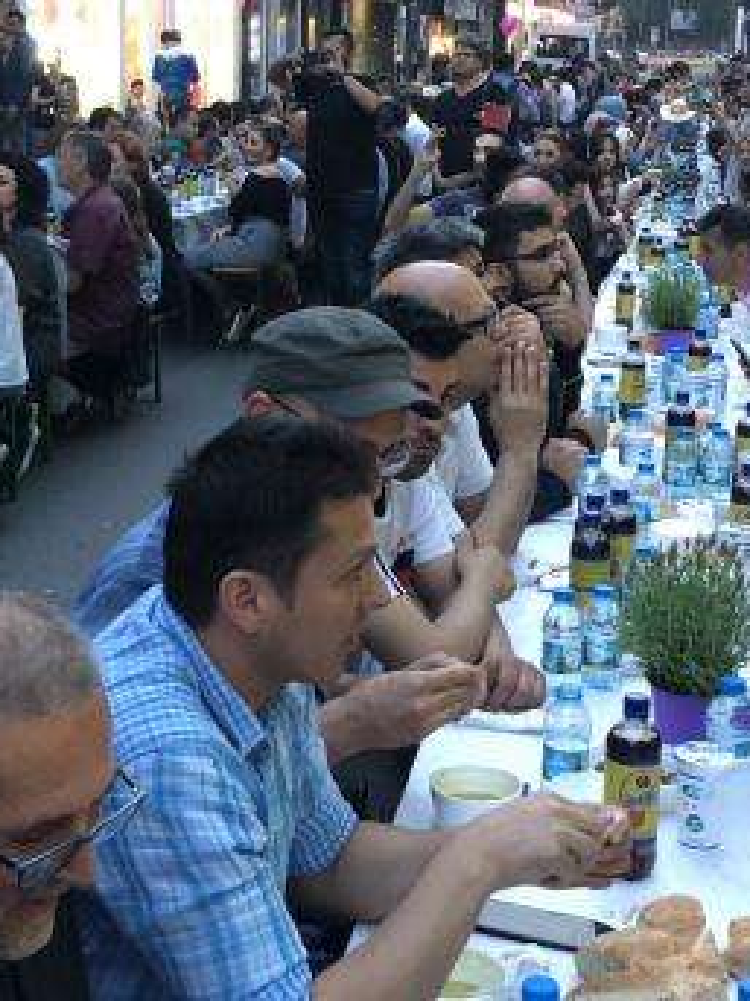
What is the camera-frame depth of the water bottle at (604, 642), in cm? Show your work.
Opposite edges: (603, 583), (603, 688)
Real span parallel to the image plane ≈ 21.4 cm
Span in the image = 688 - 583 = 105 px
Focal length ≈ 1790 px
Distance = focal length * real span / span in the image = 1790 * 21.4 / 105 = 364.8 cm
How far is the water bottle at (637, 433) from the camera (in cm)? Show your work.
Opposite edges: (634, 407), (637, 466)
Real span parallel to the image plane ≈ 18.2 cm
Span in the image = sqrt((637 - 634)^2 + (466 - 407)^2) = 59 px
Distance = focal length * real span / span in the image = 1790 * 18.2 / 59 = 552.2 cm
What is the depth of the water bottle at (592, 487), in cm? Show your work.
Opposite edges: (599, 457), (588, 509)
Real span parallel to the image plane ≈ 15.6 cm
Span in the image = sqrt((599 - 588)^2 + (509 - 457)^2) = 53 px
Distance = focal length * real span / span in the image = 1790 * 15.6 / 53 = 526.9 cm
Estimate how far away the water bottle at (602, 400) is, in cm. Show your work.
Opposite edges: (605, 371), (605, 423)
Real span parallel to the image plane ≈ 19.2 cm
Span in the image = 423 - 371 = 52 px
Distance = focal length * real span / span in the image = 1790 * 19.2 / 52 = 660.9 cm
